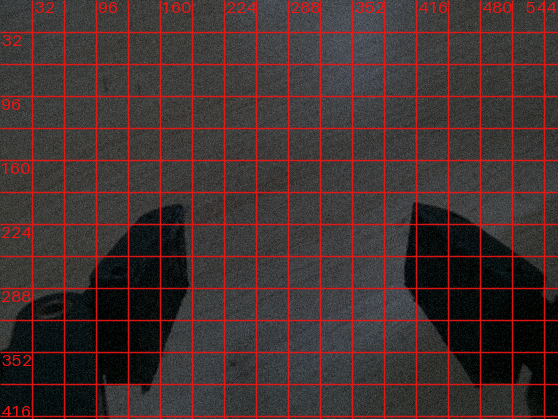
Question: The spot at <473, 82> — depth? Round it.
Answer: 22 cm.

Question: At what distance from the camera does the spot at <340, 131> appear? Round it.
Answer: 21 cm.

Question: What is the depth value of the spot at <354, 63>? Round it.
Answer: 24 cm.

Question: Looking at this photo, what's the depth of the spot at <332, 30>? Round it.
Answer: 26 cm.

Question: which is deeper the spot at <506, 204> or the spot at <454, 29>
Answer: The spot at <454, 29>.

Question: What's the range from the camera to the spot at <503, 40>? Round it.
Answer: 24 cm.

